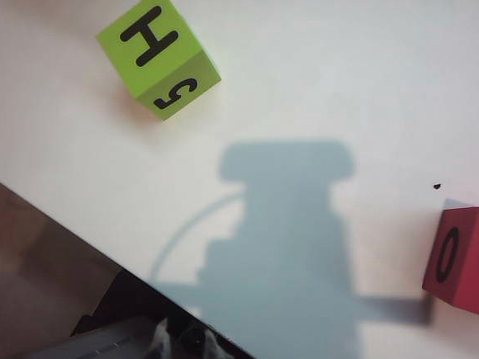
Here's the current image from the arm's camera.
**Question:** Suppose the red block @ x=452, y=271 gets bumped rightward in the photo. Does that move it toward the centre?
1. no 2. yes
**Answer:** 1. no

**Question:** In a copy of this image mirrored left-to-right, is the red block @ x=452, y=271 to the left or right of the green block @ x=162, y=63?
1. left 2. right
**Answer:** 1. left

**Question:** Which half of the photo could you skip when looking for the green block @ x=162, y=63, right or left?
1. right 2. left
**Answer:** 1. right

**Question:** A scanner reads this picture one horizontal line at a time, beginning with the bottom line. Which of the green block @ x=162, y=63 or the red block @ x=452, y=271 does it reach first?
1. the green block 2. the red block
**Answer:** 2. the red block

